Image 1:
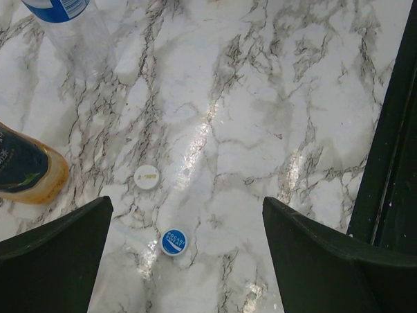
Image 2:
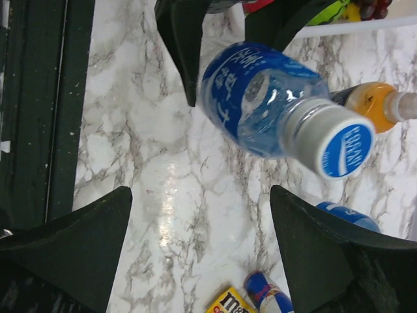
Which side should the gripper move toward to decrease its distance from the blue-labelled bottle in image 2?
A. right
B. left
A
